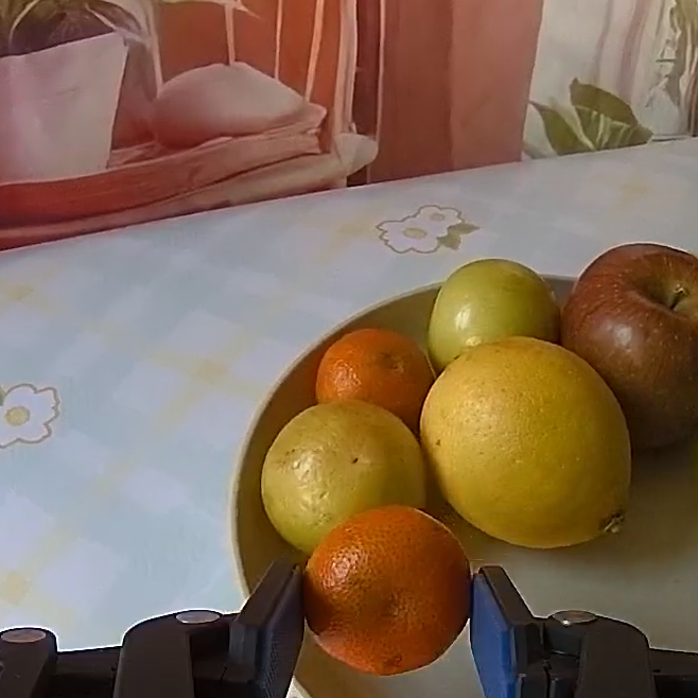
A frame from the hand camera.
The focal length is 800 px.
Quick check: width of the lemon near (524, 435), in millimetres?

53 mm.

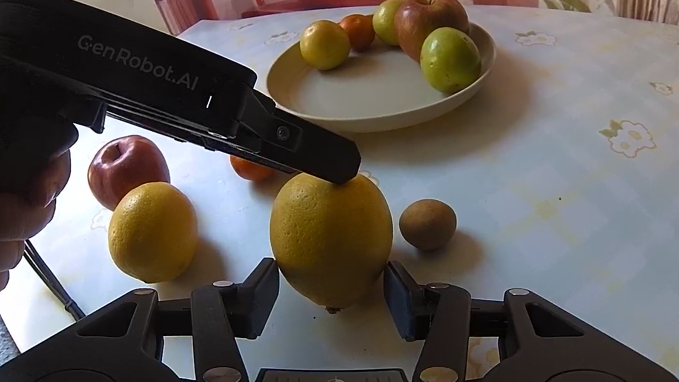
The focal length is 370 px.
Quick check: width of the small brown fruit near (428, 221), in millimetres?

26 mm.

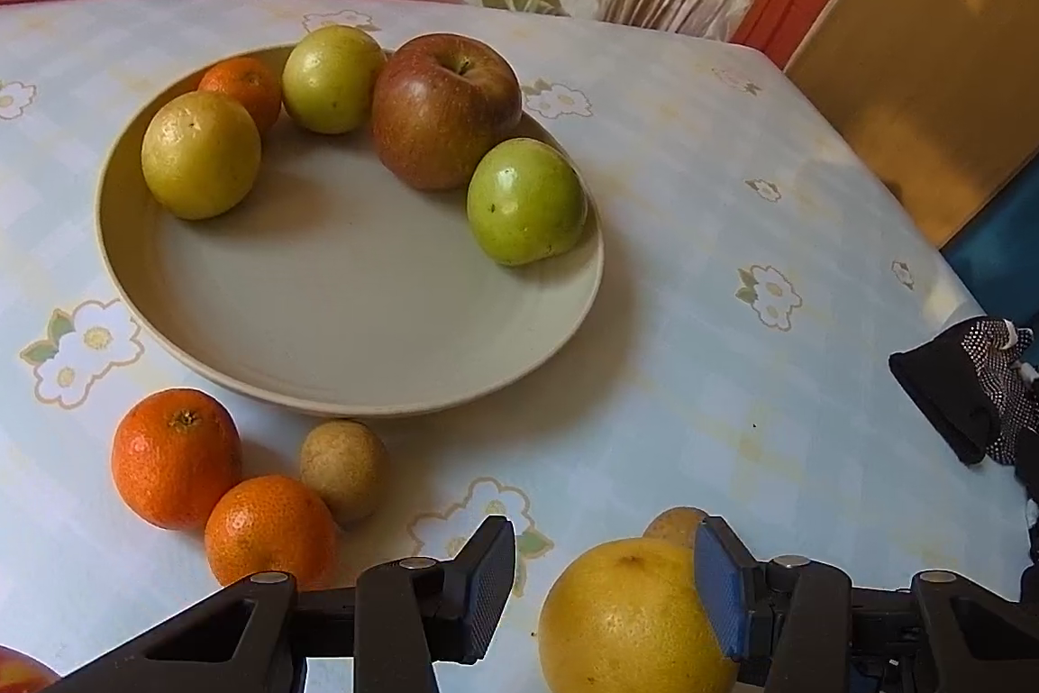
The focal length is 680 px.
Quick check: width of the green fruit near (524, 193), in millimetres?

44 mm.

